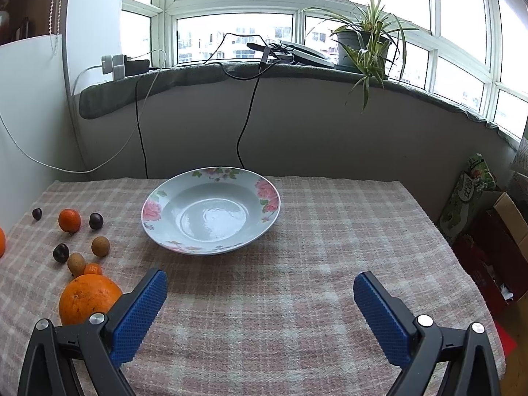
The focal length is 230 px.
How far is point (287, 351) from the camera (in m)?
0.160
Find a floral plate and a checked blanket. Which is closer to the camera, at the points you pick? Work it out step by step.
Floral plate: pixel (272, 200), depth ≈ 29.0 cm
Checked blanket: pixel (293, 324), depth ≈ 18.2 cm
Compare the depths: 18.2 < 29.0
Answer: checked blanket
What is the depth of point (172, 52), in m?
0.940
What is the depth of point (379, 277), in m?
0.219
